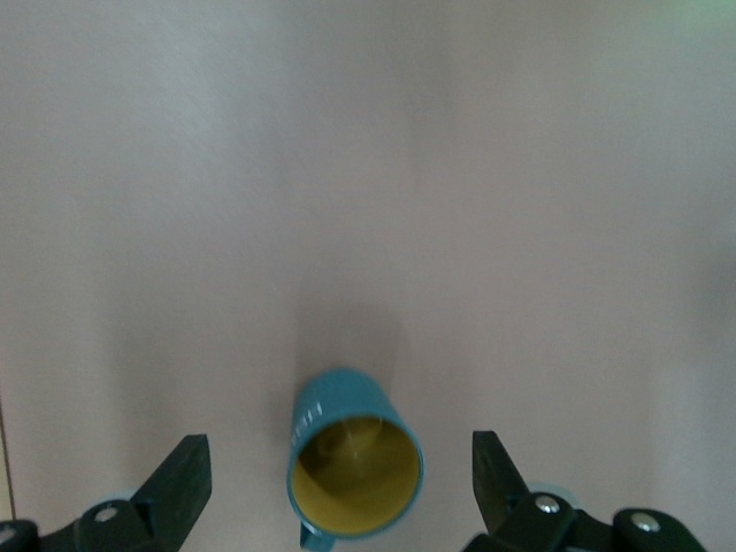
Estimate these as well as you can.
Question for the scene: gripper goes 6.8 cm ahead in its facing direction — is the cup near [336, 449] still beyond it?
yep
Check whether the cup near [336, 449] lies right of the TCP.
nope
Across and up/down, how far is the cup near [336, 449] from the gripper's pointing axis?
1.4 cm to the left and 9.0 cm down
